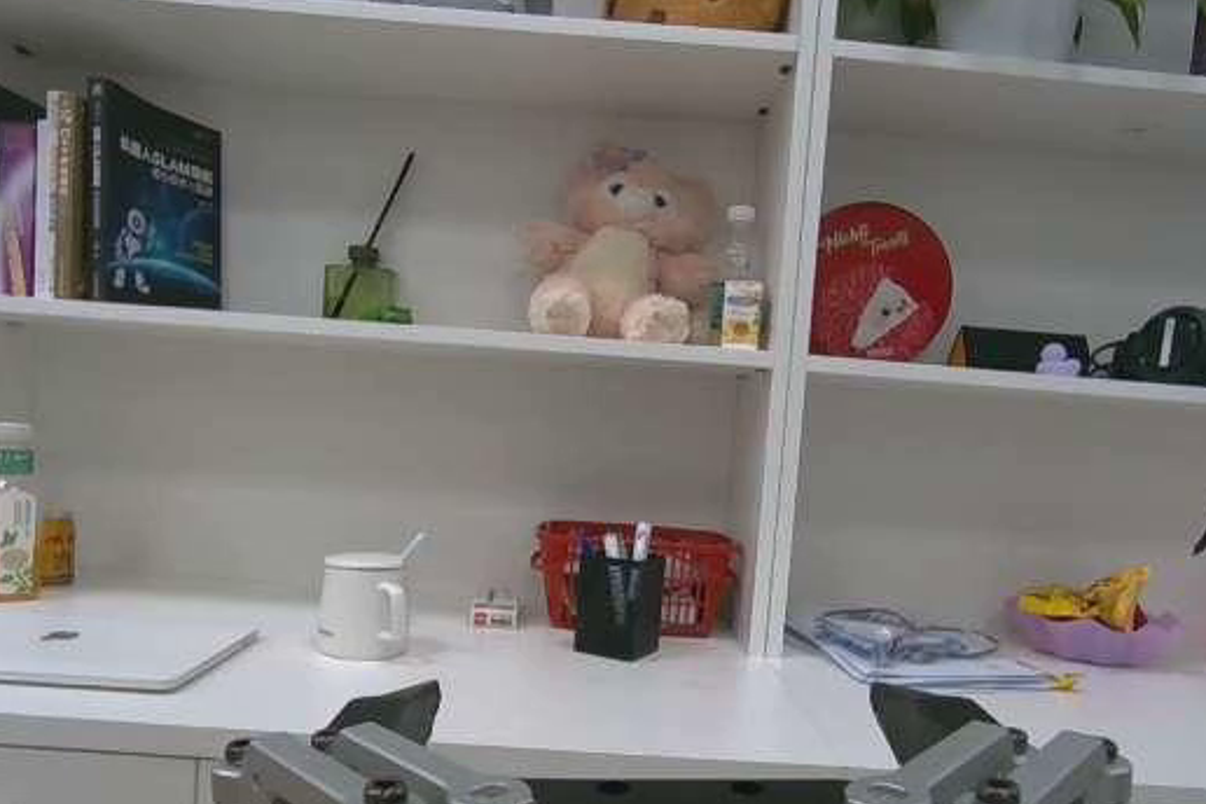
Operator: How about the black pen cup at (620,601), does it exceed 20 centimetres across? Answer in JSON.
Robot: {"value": false}
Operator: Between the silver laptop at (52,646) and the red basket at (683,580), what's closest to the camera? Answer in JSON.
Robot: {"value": "silver laptop"}
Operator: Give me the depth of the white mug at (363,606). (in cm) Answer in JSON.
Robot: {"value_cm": 90.4}
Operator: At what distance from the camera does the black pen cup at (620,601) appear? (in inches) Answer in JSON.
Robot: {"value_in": 38.7}
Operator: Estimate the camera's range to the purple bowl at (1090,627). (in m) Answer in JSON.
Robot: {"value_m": 1.092}
